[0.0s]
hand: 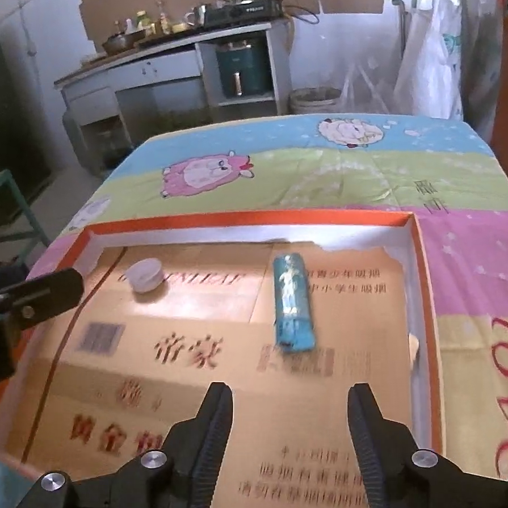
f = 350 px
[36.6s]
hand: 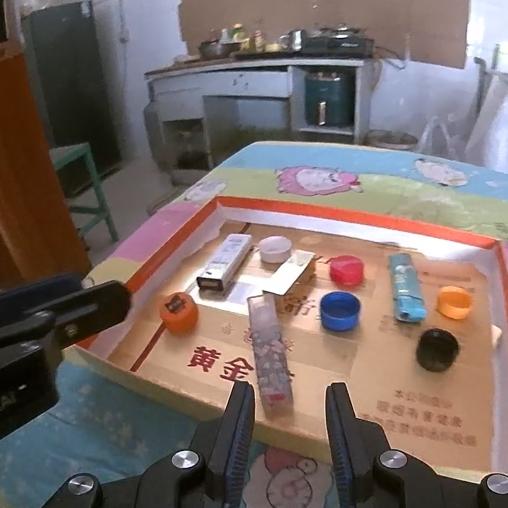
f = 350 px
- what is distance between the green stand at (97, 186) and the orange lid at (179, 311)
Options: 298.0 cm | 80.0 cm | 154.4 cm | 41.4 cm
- 154.4 cm
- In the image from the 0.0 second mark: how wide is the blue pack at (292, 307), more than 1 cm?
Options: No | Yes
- Yes
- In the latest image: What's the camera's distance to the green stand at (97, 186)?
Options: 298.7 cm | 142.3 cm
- 142.3 cm
